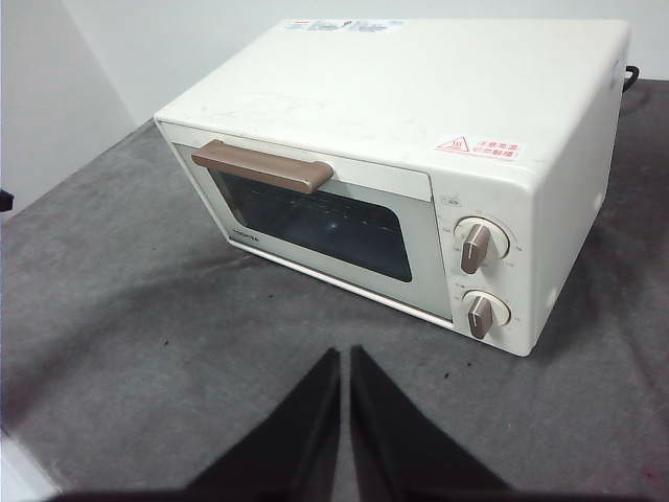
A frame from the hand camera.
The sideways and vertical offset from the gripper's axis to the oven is 4.7 centimeters to the right and 1.3 centimeters up.
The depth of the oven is 29.4 centimeters.
